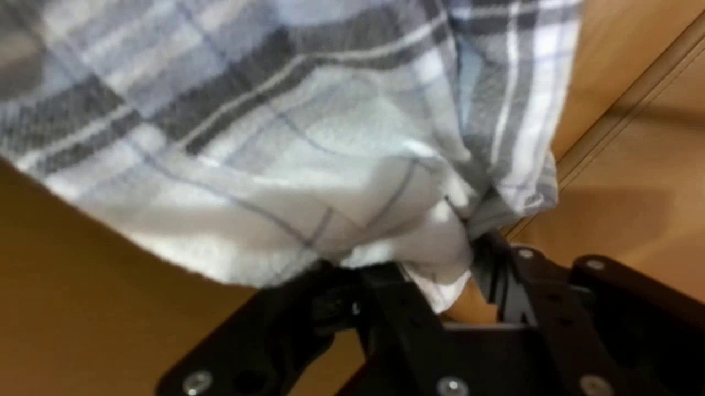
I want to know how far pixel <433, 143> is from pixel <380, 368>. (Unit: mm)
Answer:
Approximately 76 millimetres.
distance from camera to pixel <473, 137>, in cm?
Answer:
I'd say 13.7 centimetres.
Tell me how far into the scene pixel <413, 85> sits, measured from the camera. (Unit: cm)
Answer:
I'd say 12.7 centimetres.
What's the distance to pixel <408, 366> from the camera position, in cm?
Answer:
7.4 centimetres, roughly.
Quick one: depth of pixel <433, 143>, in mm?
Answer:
Close to 134 millimetres.
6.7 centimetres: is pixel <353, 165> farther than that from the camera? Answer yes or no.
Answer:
yes
